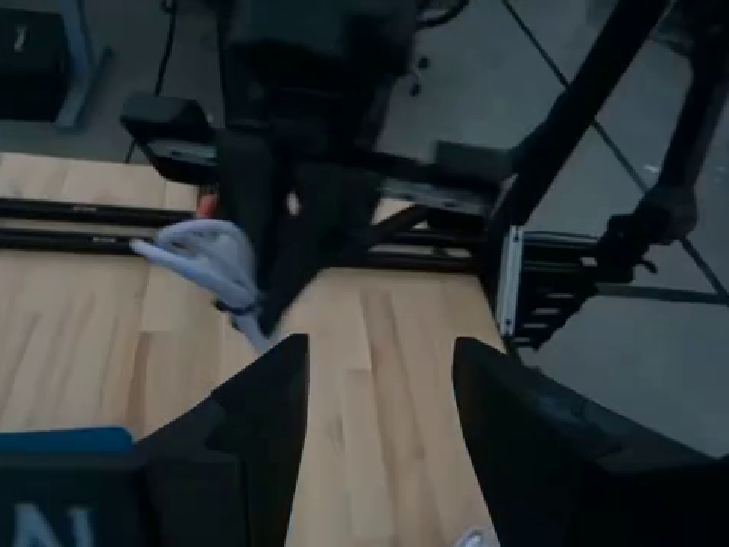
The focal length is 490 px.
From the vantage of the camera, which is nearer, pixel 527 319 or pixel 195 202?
pixel 195 202

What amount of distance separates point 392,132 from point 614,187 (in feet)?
4.224

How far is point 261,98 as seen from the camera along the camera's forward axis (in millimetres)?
229

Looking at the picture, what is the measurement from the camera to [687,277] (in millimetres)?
2520

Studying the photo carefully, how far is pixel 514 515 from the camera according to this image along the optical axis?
79 mm

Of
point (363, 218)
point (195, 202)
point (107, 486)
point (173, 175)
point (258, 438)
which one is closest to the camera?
point (107, 486)

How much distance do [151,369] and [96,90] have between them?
222.7cm

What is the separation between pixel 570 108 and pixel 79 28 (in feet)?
7.309

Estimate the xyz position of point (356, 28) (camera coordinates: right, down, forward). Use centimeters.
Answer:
(-0.3, -9.2, 18.4)

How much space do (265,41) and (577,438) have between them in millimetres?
179

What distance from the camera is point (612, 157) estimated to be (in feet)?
10.033

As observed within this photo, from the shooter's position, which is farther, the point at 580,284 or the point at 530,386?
the point at 580,284

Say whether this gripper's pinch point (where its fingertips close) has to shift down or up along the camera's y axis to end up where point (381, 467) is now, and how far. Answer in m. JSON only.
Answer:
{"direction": "down", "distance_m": 0.195}

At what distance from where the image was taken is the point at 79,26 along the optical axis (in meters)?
2.034

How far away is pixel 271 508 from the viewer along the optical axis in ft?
0.229

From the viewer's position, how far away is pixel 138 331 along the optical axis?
0.582 meters

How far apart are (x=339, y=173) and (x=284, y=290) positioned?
5.7 cm

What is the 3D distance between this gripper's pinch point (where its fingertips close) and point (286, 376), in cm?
3.3

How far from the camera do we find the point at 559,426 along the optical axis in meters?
0.068

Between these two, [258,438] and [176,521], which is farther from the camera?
[258,438]

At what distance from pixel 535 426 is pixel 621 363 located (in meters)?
2.212

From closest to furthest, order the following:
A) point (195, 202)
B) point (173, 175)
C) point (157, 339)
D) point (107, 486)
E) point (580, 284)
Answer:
point (107, 486), point (173, 175), point (157, 339), point (195, 202), point (580, 284)

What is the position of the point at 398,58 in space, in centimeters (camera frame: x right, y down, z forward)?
(1.4, -8.7, 20.0)

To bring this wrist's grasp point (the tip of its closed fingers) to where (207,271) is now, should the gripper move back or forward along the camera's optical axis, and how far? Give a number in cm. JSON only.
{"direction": "forward", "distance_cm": 7.6}

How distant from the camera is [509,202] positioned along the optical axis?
71.4 centimetres

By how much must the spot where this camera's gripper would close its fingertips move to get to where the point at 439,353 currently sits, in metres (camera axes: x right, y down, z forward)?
(0.096, 0.089, 0.566)

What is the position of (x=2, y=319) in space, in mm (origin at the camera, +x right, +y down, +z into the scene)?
(-419, 54, 546)
